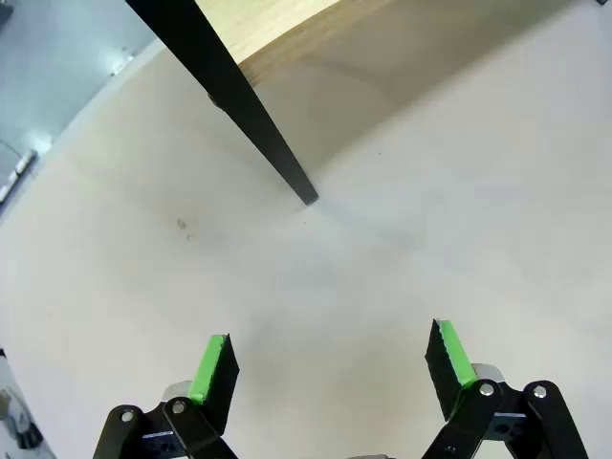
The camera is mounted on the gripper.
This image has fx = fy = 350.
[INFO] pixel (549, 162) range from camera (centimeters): 21.8
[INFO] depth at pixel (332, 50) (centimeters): 25.5
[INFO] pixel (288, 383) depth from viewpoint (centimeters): 23.3
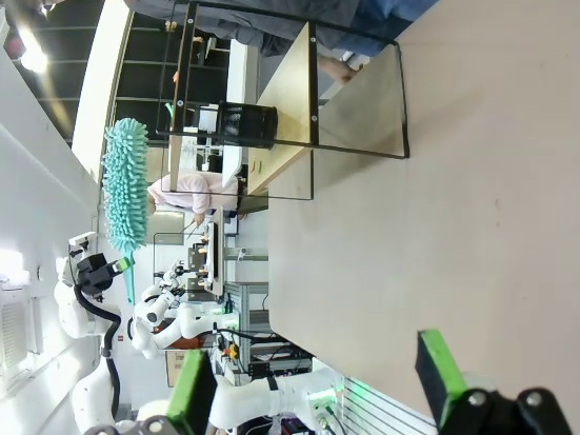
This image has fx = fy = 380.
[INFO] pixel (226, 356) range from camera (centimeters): 270.3
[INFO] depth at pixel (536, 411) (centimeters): 7.6
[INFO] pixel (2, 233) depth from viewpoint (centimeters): 238.5
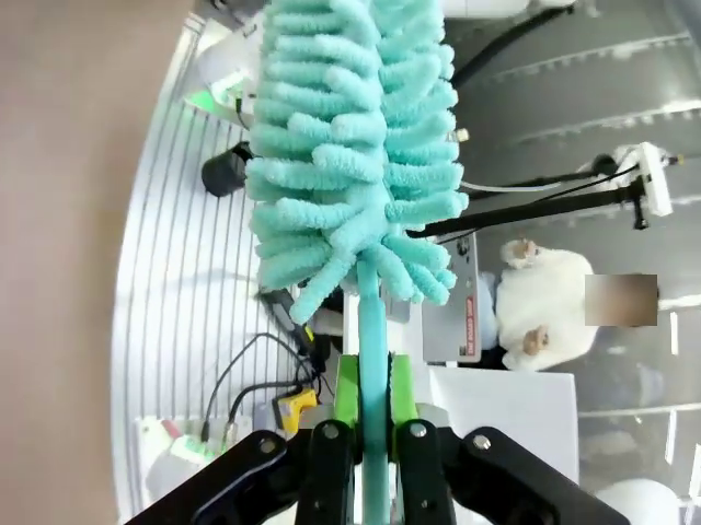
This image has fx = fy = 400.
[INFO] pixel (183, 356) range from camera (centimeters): 64.0
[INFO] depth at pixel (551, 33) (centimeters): 228.6
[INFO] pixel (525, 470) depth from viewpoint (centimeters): 8.1
